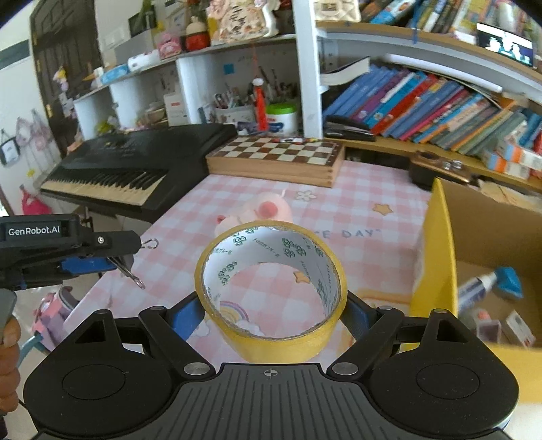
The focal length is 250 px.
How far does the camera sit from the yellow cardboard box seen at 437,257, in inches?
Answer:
7.7 inches
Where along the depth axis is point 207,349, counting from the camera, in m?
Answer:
0.242 metres
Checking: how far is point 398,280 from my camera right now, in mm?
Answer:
287 millimetres
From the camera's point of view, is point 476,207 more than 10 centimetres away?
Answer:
yes
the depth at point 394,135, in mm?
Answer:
547 millimetres
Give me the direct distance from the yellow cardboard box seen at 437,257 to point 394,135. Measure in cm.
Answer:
46.9 centimetres
